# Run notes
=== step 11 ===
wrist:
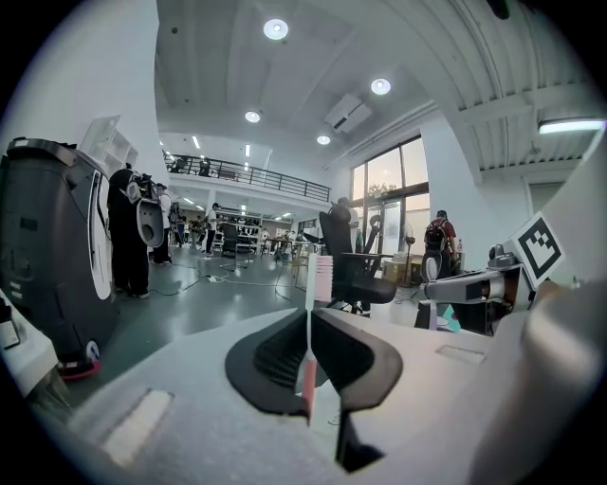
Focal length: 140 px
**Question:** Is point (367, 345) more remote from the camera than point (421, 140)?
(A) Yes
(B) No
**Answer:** B

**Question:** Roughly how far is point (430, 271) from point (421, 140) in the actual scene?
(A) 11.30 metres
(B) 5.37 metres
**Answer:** B

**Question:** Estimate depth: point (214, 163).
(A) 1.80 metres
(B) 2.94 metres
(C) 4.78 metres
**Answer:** C

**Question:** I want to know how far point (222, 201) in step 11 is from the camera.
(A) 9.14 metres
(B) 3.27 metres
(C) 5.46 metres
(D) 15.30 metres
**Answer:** C

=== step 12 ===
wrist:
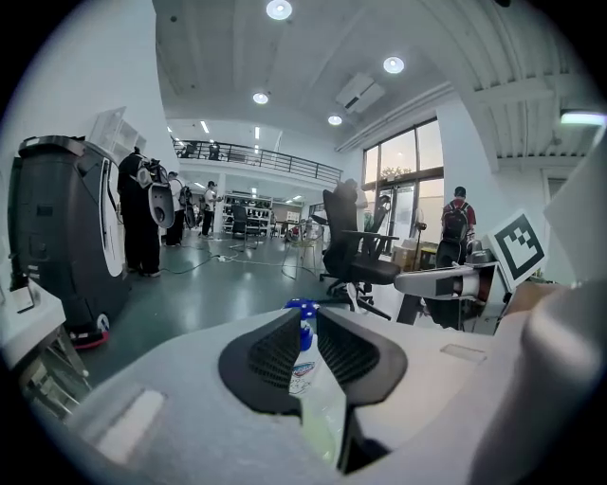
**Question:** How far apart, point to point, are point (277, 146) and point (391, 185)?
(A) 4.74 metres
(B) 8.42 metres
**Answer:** A

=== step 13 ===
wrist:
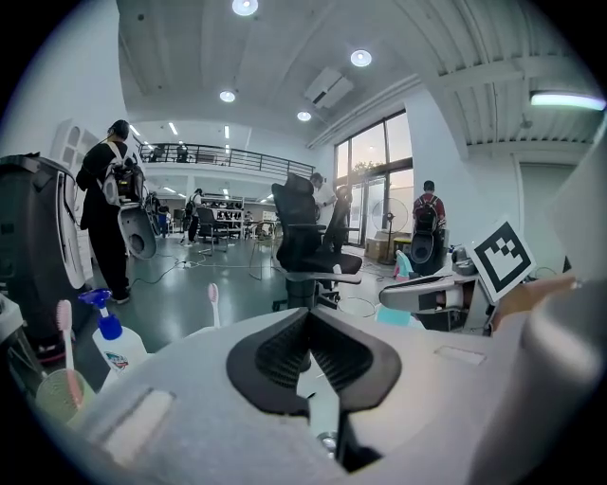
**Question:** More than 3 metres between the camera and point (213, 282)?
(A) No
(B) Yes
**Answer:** A

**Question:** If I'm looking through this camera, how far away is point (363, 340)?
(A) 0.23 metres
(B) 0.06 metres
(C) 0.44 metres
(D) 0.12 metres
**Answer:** B

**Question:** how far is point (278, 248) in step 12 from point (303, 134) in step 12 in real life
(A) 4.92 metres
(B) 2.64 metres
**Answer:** A

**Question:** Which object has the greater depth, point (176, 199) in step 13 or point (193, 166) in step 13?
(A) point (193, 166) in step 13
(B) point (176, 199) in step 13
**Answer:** B

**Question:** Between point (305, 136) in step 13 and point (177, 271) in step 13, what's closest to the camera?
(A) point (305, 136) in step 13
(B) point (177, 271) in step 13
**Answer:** B

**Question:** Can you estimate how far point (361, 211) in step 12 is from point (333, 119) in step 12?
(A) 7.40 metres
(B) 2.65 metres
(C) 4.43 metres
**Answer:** C

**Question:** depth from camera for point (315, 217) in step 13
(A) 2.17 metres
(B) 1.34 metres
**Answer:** B

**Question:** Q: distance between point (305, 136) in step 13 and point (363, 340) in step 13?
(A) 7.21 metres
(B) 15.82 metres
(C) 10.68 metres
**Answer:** A

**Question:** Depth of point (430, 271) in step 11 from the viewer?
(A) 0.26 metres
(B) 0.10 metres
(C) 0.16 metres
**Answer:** C

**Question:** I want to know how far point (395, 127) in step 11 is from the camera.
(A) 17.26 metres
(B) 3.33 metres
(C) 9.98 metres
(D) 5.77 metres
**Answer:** B

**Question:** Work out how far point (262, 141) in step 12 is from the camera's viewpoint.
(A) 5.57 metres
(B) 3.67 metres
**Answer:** A

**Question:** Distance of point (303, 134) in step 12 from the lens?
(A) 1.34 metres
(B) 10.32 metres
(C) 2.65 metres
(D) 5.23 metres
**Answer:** D

